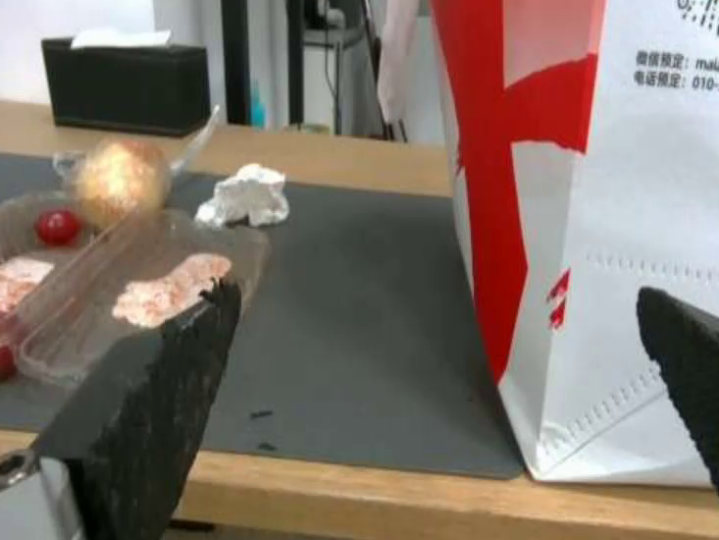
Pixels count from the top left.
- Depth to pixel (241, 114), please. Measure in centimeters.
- 109.7 cm
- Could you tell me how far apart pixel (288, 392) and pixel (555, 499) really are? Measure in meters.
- 0.165 m
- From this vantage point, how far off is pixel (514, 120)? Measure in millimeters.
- 224 mm
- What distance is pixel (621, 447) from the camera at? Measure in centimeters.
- 23.7 cm
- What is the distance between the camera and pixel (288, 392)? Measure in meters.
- 0.304 m
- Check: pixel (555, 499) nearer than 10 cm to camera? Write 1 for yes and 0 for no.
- 0
